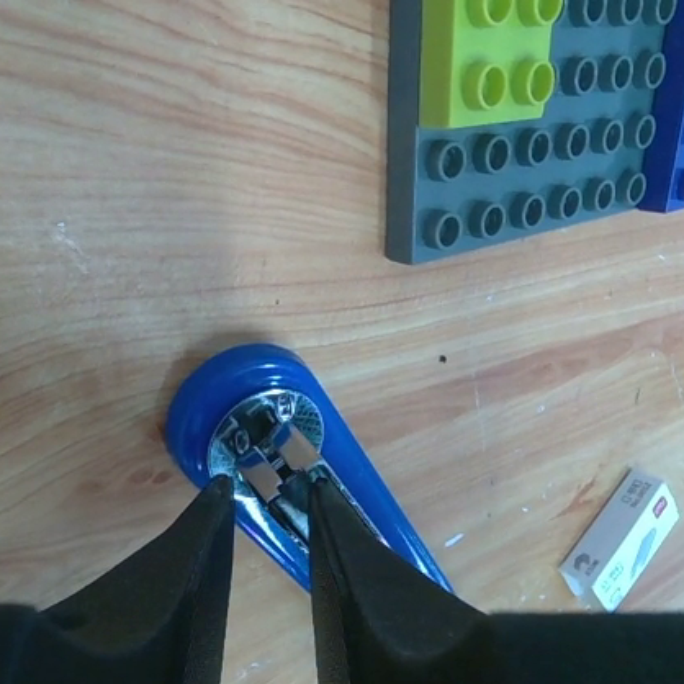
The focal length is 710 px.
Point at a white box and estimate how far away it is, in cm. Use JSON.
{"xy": [622, 537], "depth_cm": 28.1}
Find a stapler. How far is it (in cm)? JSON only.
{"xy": [264, 429], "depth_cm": 15.5}
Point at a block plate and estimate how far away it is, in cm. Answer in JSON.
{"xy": [545, 182], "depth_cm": 19.1}
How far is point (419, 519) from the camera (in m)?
0.223
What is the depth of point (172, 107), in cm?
13.4
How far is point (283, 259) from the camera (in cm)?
16.0
